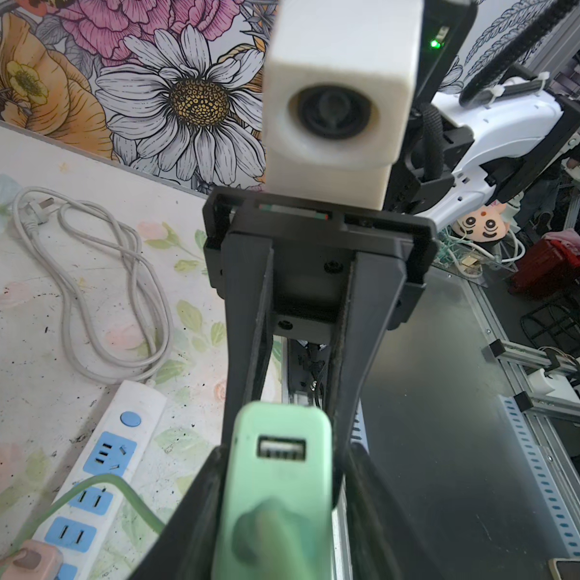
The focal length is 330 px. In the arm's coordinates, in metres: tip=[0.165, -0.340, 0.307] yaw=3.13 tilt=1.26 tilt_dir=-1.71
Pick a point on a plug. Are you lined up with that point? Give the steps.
Plug: at (278, 482)
Going straight down, the gripper lands at: (286, 467)
Error right in the image ≈ -0.008 m
Error up in the image ≈ -0.008 m
Image right, in the arm's axes = (cos(yaw), sin(yaw)) = (cos(3.13), sin(3.13)) = (-1.000, 0.012)
Image up, in the arm's axes = (-sin(yaw), cos(yaw)) = (-0.012, -1.000)
Move = error right × image right + error up × image up = -0.008 × (-1.000, 0.012) + (-0.008) × (-0.012, -1.000) = (0.008, 0.008) m
New position = tip + move = (0.165, -0.340) + (0.008, 0.008) = (0.173, -0.332) m
Distance to move = √(0.008² + 0.008²) = 0.011 m
Lined up (within 0.02 m)? 0.011 < 0.02, so yes
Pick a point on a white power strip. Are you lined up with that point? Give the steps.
White power strip: at (108, 452)
Going straight down, the gripper lands at: (286, 467)
Error right in the image ≈ -0.073 m
Error up in the image ≈ 0.076 m
Image right, in the arm's axes = (cos(yaw), sin(yaw)) = (cos(3.13), sin(3.13)) = (-1.000, 0.012)
Image up, in the arm's axes = (-sin(yaw), cos(yaw)) = (-0.012, -1.000)
Move = error right × image right + error up × image up = -0.073 × (-1.000, 0.012) + 0.076 × (-0.012, -1.000) = (0.072, -0.077) m
New position = tip + move = (0.165, -0.340) + (0.072, -0.077) = (0.237, -0.417) m
Distance to move = √(0.072² + (-0.077)²) = 0.105 m
Lined up (within 0.02 m)? 0.105 ≥ 0.02, so no
